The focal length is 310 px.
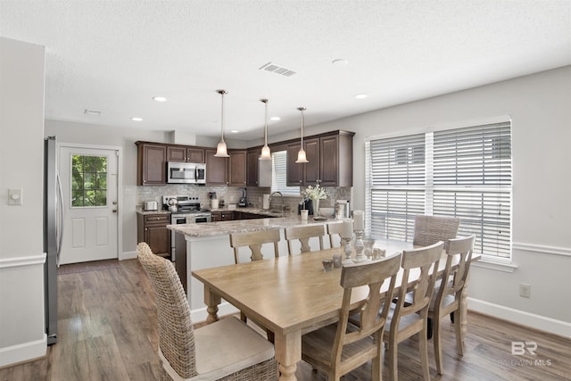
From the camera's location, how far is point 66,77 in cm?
316

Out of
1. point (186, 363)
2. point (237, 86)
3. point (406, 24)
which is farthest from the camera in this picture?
point (237, 86)

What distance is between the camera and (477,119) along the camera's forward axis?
135 inches

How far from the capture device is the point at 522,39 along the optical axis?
233 cm

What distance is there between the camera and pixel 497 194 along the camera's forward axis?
3348mm

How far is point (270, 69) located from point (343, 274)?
2.17 metres

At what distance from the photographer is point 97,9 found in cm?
195

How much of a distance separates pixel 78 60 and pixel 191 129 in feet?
11.1

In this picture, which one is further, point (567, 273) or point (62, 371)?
point (567, 273)

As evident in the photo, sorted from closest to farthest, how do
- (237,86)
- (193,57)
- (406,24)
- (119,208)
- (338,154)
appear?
(406,24), (193,57), (237,86), (338,154), (119,208)

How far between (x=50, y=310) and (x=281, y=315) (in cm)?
245

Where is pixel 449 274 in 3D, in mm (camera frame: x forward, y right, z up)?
(2201, 1167, -598)

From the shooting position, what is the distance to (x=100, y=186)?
5.66m

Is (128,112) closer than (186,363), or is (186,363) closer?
(186,363)

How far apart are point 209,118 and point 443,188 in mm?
3640

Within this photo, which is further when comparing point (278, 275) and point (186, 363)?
point (278, 275)

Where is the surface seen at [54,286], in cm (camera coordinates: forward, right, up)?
(279, -208, -87)

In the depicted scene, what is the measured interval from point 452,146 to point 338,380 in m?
3.12

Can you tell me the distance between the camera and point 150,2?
1883 millimetres

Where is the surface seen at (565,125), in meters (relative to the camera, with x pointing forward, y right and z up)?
(2.83, 2.57, 0.60)

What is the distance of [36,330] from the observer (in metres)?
2.47

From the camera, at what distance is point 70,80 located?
3.28 m

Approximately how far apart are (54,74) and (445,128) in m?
4.30
